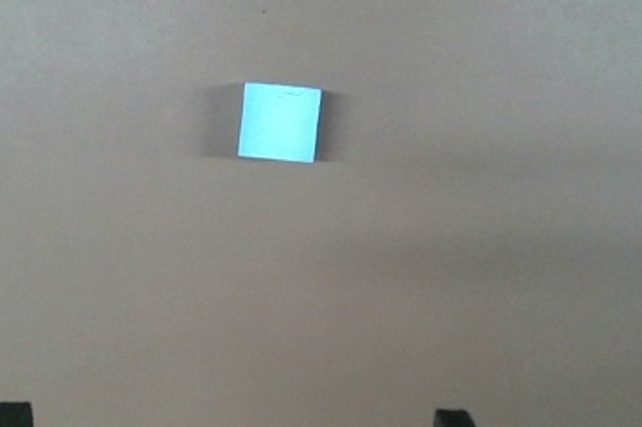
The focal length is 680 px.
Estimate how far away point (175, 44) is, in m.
0.59
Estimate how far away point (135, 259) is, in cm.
62.4
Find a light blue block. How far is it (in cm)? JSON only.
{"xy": [280, 112], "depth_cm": 54.5}
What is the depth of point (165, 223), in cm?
61.9
